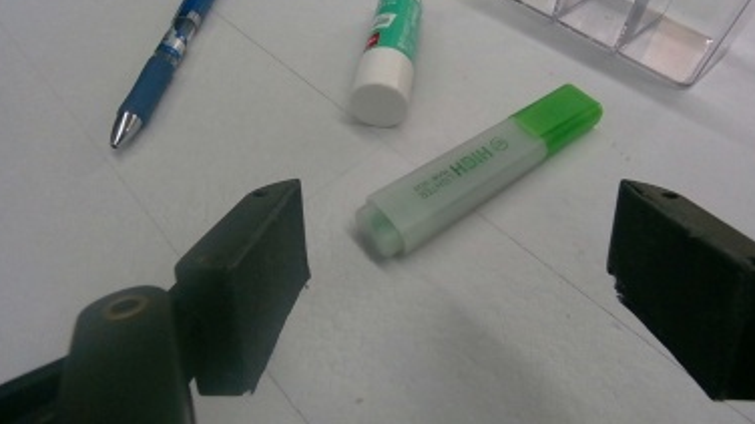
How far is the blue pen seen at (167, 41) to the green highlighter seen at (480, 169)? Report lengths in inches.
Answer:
About 6.8 inches
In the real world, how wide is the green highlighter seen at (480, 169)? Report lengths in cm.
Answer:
About 2.3 centimeters
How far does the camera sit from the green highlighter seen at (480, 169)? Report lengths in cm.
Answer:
About 16.9 centimeters
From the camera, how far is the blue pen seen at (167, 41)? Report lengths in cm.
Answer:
About 22.0 centimeters
